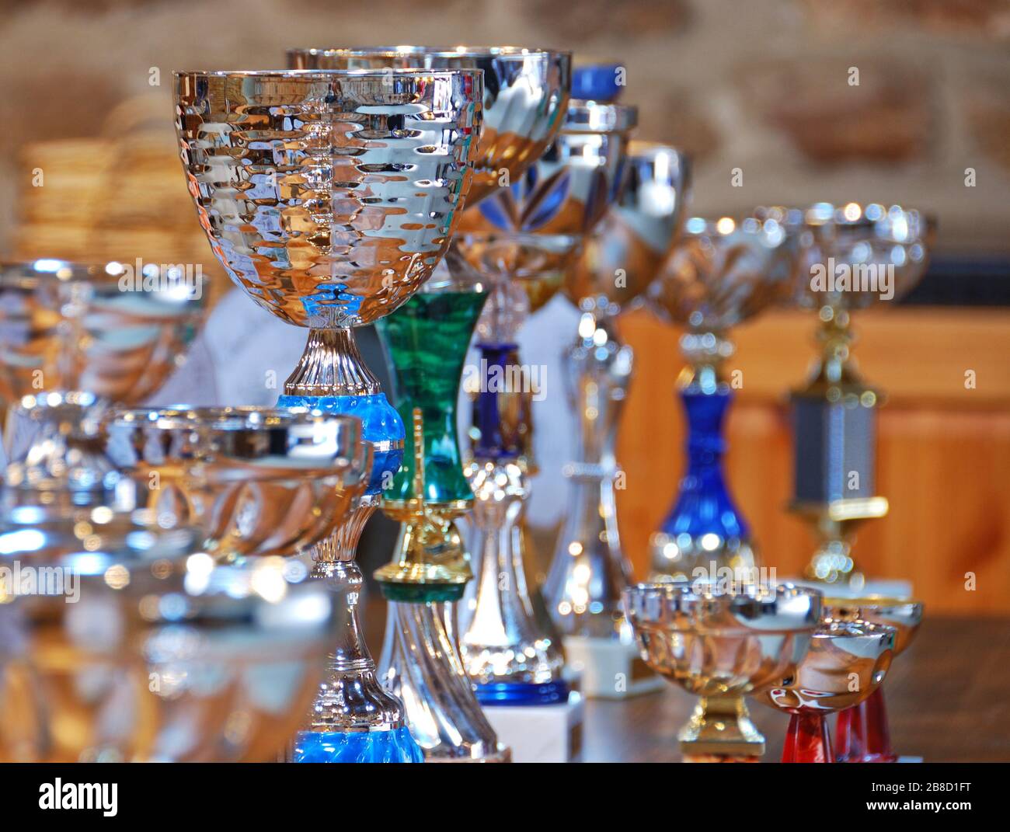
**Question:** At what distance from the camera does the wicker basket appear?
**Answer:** 303 cm

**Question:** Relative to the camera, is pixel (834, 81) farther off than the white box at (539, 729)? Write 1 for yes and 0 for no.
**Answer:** 1

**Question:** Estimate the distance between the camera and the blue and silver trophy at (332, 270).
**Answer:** 121 cm

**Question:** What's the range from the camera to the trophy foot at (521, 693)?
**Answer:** 153 cm

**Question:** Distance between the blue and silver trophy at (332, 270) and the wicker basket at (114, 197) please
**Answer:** 187 cm

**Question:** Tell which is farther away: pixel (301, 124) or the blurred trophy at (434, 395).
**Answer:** the blurred trophy at (434, 395)

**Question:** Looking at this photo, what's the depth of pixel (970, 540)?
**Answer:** 313 cm

